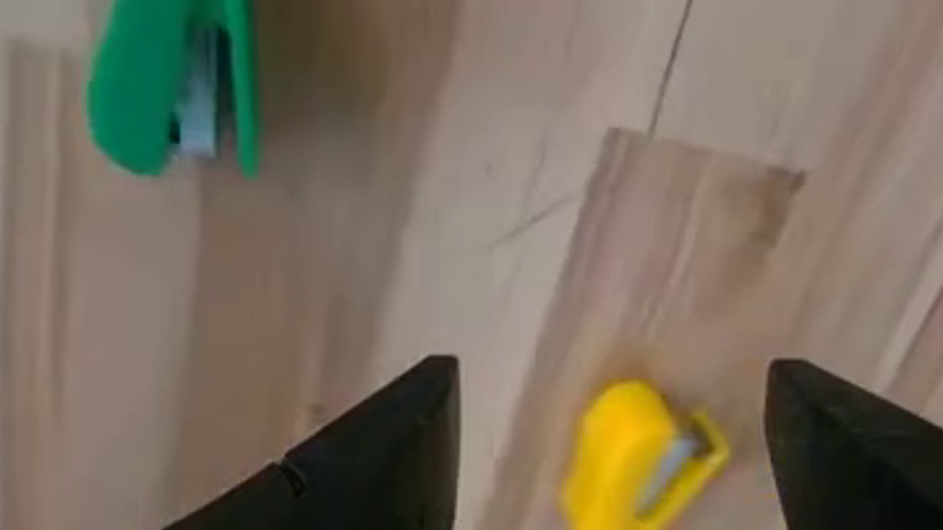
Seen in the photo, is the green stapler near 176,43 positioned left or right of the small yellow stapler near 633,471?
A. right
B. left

B. left

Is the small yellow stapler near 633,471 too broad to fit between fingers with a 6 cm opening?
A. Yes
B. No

B. No

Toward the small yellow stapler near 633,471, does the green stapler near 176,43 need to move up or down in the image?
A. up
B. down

B. down

